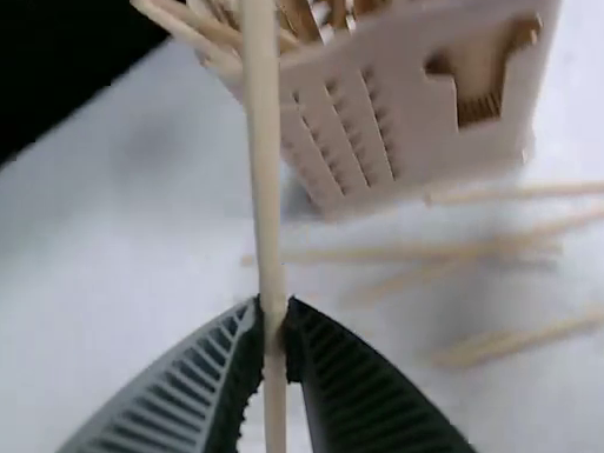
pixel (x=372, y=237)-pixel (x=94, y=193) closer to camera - Pixel (x=372, y=237).
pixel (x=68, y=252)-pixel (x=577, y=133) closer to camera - Pixel (x=577, y=133).
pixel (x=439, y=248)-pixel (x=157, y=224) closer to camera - Pixel (x=439, y=248).
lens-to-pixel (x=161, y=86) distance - 0.43 m.
